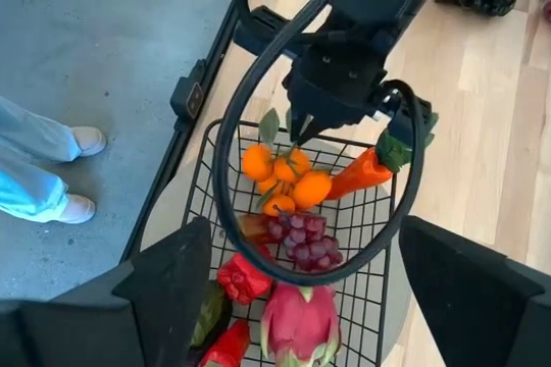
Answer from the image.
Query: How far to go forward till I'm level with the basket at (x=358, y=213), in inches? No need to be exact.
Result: ~13 in
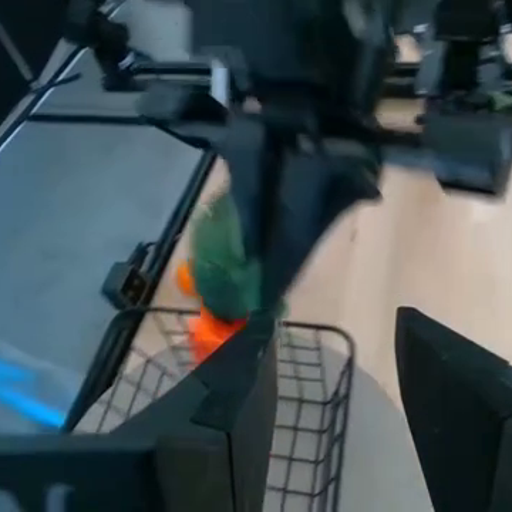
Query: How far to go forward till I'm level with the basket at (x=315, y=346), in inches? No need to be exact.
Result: ~14 in
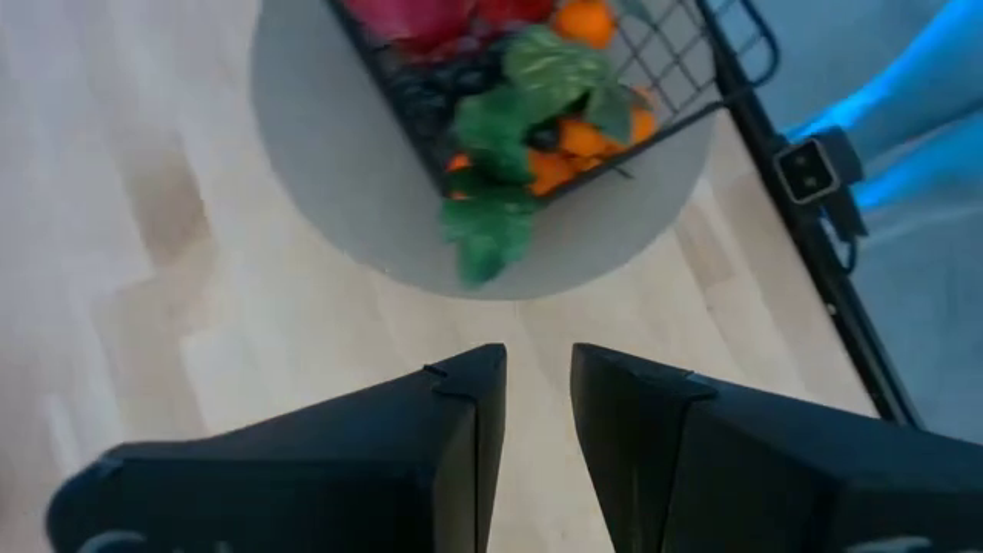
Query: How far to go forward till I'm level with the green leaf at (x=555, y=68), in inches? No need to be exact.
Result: ~8 in
